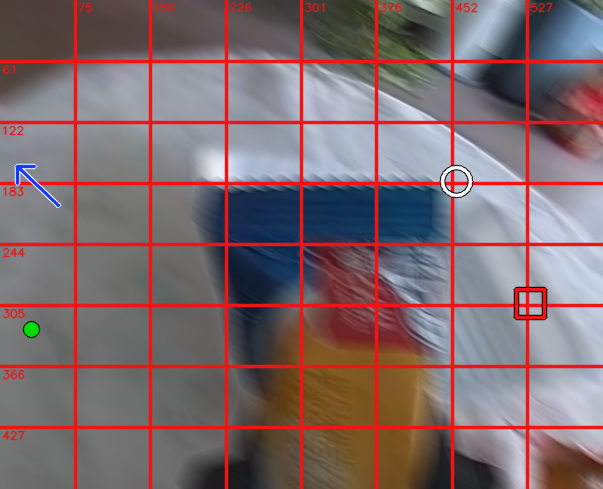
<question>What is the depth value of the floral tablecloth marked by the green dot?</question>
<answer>27.8 centimeters</answer>
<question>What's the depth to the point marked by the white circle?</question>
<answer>56.9 centimeters</answer>
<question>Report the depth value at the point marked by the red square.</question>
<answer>46.8 centimeters</answer>
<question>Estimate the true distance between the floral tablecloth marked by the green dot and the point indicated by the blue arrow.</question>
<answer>13.6 centimeters</answer>
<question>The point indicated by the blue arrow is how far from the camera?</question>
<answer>35.3 centimeters</answer>
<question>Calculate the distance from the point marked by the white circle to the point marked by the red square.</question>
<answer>16.3 centimeters</answer>
